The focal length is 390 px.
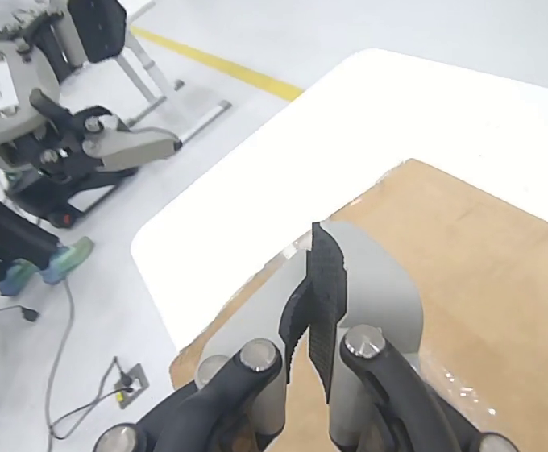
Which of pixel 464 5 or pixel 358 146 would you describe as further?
pixel 464 5

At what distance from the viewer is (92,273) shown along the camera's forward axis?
179.8 cm

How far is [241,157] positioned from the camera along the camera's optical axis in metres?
0.715

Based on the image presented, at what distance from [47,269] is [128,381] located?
80.1cm

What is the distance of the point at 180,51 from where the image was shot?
3171 millimetres

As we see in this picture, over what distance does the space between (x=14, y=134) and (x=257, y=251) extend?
35.0 cm

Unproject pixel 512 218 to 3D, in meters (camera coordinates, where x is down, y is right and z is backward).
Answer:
(-0.005, 0.141, -0.217)

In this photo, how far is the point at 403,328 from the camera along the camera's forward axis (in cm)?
9.2

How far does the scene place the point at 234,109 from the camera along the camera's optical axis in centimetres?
218.5

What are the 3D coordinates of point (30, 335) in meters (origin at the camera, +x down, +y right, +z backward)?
(0.473, -1.050, -1.711)

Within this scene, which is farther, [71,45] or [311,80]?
[311,80]

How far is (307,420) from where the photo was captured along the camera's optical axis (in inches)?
8.04

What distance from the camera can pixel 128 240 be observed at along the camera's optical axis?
183.3 centimetres

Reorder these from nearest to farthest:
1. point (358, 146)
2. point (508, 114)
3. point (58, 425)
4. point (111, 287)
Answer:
point (508, 114) < point (358, 146) < point (58, 425) < point (111, 287)

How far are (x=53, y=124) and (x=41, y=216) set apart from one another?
2.104 metres

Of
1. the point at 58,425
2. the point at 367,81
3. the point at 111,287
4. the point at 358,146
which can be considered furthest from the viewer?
the point at 111,287

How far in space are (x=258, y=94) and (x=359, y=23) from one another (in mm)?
682

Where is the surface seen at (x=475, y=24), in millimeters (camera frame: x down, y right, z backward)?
(-892, 872, -1649)

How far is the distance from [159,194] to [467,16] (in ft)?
5.488

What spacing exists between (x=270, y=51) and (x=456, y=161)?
86.38 inches

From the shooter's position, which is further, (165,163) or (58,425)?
(165,163)

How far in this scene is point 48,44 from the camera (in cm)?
27.3

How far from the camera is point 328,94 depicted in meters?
0.710
